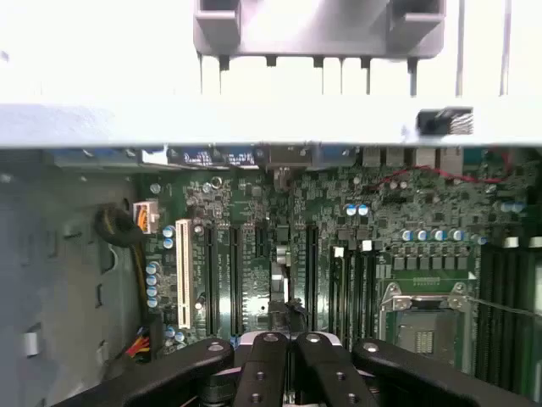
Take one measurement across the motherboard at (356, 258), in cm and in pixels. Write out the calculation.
Physical span ~ 27.6 cm
Edge pixels: (146, 257), (481, 260)
Apparent span = sqrt((481 - 146)**2 + (260 - 257)**2) = 335 px
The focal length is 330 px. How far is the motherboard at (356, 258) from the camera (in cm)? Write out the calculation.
Depth = focal length * physical span / apparent span = 330 * 27.6 / 335 = 27.2 cm
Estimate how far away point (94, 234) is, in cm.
20.9
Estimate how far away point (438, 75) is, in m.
0.28
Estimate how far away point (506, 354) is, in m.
0.28
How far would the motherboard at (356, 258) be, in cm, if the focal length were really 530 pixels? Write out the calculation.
Depth = focal length * physical span / apparent span = 530 * 27.6 / 335 = 43.7 cm
